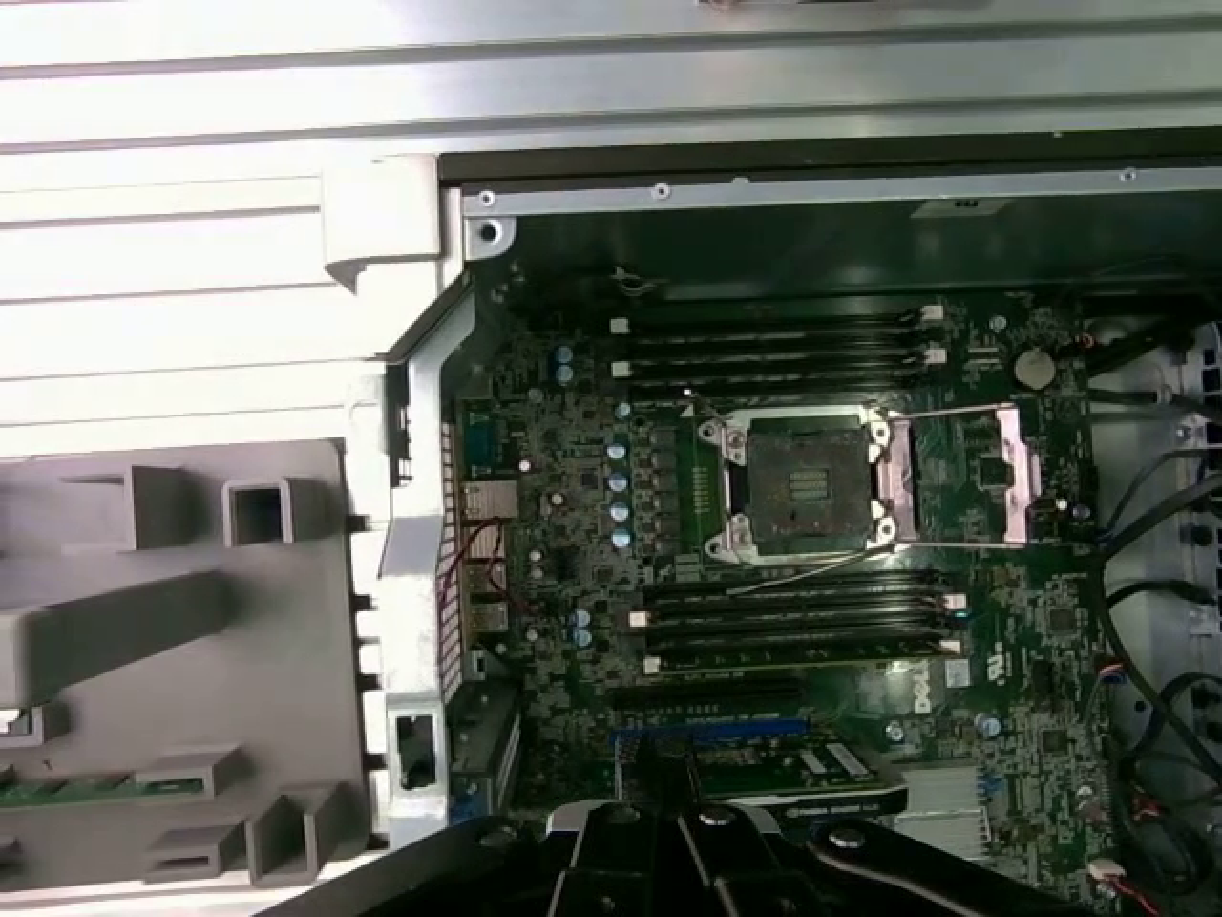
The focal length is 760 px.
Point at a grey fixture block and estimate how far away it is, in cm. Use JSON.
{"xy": [184, 854], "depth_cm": 34.5}
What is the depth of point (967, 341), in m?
0.369
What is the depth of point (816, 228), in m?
0.248
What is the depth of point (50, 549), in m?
0.370
